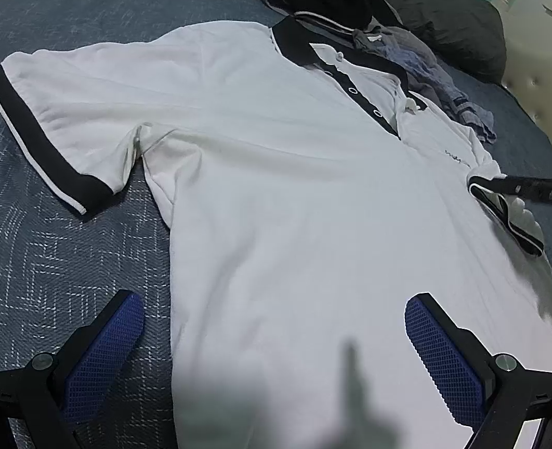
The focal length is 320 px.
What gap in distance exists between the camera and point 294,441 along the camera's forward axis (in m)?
0.115

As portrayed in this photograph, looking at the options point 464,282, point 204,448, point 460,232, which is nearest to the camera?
point 204,448

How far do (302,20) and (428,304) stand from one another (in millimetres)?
570

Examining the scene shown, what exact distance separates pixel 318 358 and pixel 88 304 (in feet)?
0.351

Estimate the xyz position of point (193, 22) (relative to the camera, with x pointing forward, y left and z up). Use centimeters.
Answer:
(32.8, 10.2, 24.6)

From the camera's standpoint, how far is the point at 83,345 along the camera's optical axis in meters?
0.074

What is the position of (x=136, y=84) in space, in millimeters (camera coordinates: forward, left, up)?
(202, 102, 100)

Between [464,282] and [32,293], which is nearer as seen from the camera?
[32,293]

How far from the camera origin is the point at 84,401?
64mm

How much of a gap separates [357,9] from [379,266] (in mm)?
586

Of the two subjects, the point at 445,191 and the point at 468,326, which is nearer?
the point at 468,326

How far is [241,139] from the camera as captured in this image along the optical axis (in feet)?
0.668

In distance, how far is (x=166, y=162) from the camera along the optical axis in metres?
0.165

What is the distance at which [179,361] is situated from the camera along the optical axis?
117 mm

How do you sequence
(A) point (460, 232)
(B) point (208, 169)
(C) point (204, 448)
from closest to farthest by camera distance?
(C) point (204, 448)
(B) point (208, 169)
(A) point (460, 232)

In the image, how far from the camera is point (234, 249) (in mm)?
155

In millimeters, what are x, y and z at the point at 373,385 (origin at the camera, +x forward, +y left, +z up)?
(144, -50, -83)

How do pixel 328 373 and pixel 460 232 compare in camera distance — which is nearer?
pixel 328 373

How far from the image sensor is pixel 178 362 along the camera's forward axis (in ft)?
0.382

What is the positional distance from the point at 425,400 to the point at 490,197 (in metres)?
0.270

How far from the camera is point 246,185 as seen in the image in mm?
182

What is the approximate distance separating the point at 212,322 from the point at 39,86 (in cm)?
18.8

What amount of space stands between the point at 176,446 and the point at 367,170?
8.91 inches
